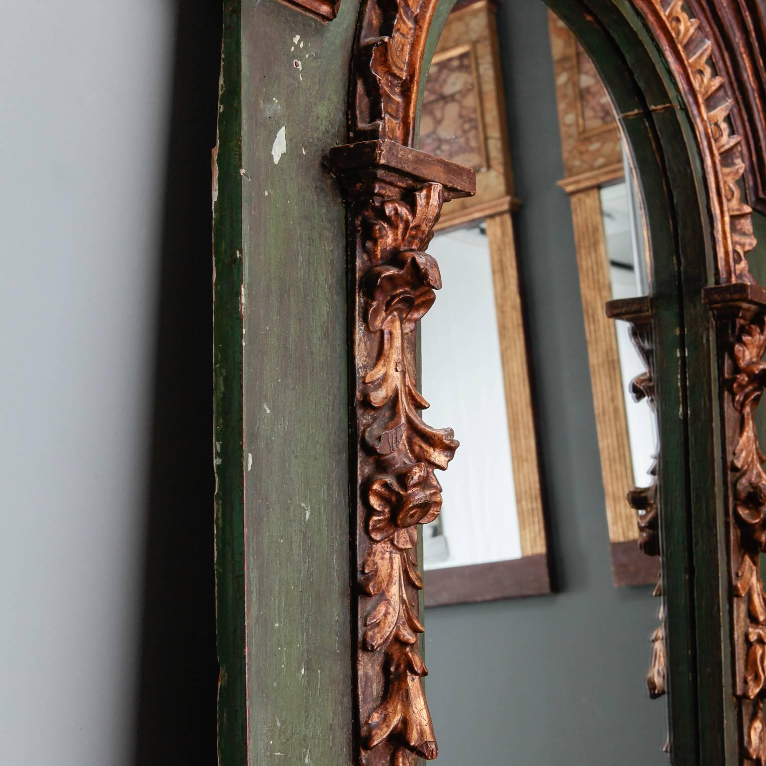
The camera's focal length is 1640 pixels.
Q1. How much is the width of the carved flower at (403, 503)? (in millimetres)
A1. 66

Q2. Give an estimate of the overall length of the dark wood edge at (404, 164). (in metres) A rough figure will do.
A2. 0.11

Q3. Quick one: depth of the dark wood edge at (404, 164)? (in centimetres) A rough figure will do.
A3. 120

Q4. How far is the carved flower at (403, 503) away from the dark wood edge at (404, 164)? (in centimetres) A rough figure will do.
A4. 25

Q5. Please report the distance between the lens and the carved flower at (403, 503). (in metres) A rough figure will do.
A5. 1.18

